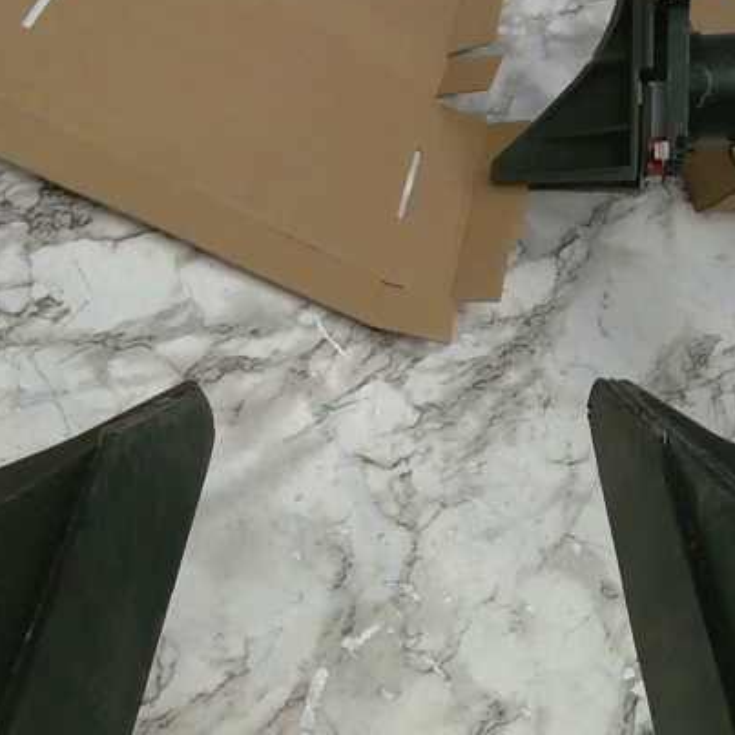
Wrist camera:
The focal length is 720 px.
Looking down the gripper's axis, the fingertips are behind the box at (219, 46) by 258 millimeters.
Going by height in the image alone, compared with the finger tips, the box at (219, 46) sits higher.
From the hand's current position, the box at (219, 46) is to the left.
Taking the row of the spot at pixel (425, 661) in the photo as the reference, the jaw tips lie above it.
